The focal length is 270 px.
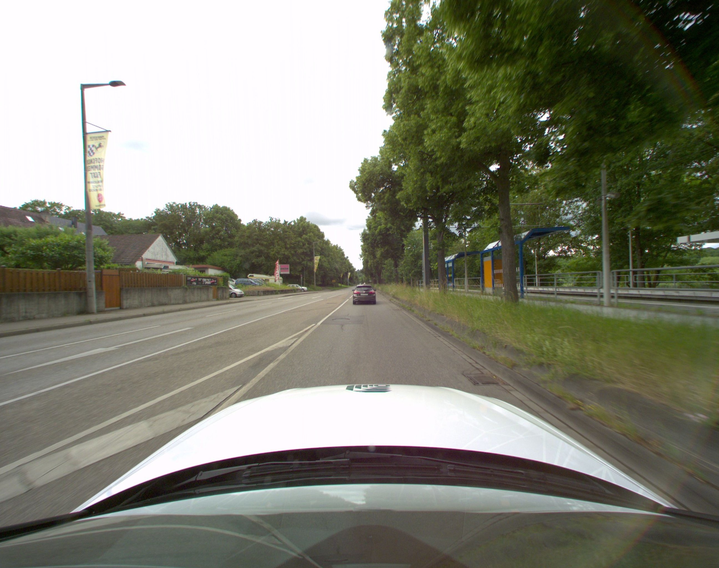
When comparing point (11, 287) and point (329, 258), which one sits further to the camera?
point (329, 258)

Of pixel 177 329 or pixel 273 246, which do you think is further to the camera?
pixel 273 246

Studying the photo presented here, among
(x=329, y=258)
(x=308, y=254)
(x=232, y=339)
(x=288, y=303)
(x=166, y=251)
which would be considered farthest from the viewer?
(x=329, y=258)

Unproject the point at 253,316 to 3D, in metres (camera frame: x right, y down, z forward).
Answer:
(-5.38, 1.64, 13.02)

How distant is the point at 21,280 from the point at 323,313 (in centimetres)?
1228

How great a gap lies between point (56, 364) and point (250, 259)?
56776 mm

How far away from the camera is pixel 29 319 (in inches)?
432

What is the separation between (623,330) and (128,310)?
2001 cm

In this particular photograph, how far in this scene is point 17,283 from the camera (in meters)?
10.7

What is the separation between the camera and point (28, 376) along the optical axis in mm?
4605

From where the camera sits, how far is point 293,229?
2492 inches

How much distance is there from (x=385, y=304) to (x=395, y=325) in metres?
9.43

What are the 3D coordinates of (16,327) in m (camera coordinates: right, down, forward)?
(-12.02, 1.52, 9.28)

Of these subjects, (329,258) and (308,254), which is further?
(329,258)

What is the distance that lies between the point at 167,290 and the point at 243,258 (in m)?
40.9

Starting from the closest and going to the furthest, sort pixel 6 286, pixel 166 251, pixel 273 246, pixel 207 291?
pixel 6 286 → pixel 207 291 → pixel 166 251 → pixel 273 246

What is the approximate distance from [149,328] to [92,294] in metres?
6.78

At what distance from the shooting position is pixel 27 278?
1109 cm

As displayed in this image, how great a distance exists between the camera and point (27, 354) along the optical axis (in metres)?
6.03

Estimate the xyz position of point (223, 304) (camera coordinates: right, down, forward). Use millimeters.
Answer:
(-10755, 1692, 20479)

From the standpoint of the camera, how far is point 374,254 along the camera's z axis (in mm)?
41465

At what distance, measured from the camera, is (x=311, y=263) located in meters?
63.5

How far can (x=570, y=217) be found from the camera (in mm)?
29136
